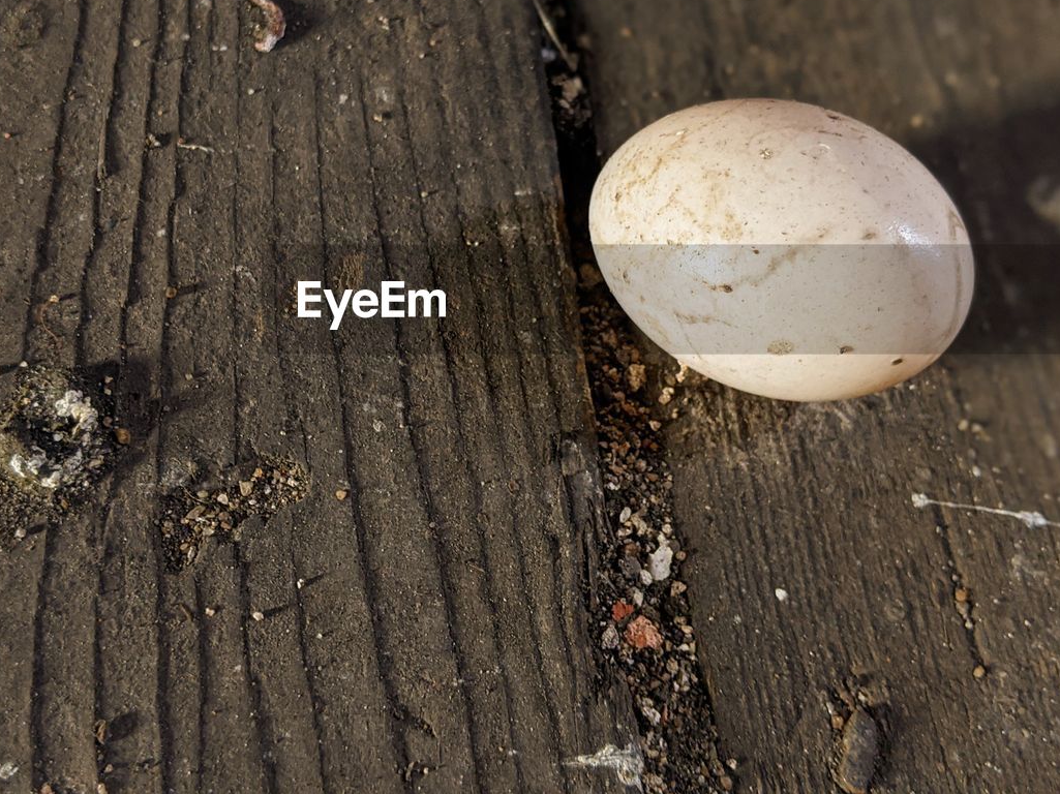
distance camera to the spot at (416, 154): 15.6 centimeters
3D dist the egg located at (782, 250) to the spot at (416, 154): 5.0 centimeters
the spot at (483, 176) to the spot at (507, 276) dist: 1.4 centimeters
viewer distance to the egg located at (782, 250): 14.2 centimeters
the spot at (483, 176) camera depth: 15.7 centimeters
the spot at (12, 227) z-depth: 14.4 centimeters
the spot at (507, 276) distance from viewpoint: 15.4 centimeters
